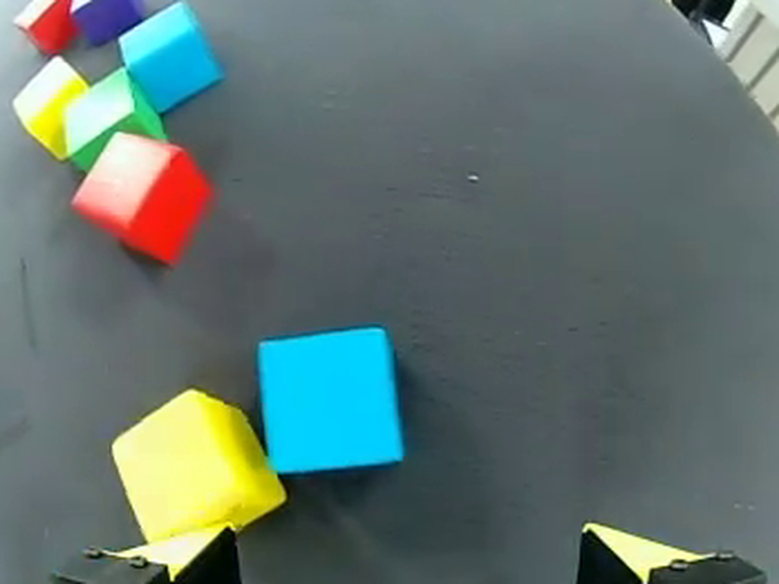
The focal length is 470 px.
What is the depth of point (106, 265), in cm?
14.4
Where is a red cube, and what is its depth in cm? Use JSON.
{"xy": [144, 191], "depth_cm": 11.5}
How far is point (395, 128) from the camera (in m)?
0.150
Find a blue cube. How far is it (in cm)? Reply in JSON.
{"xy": [327, 383], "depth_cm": 10.4}
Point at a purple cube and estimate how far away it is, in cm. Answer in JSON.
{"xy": [108, 7], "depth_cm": 14.8}
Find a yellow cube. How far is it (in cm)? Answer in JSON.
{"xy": [193, 466], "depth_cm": 10.3}
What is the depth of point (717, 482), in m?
0.126
